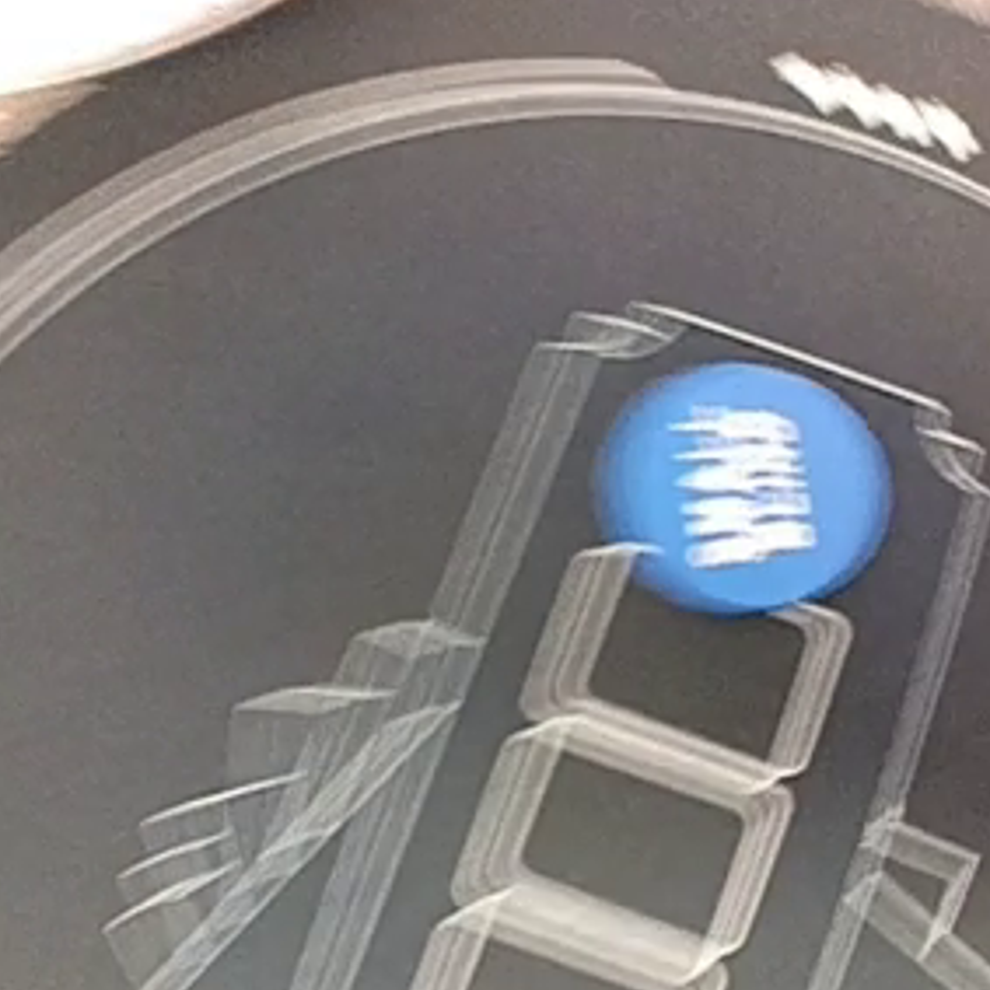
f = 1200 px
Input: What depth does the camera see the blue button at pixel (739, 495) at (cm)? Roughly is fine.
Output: 23
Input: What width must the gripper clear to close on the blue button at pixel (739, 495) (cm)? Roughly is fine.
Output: 6
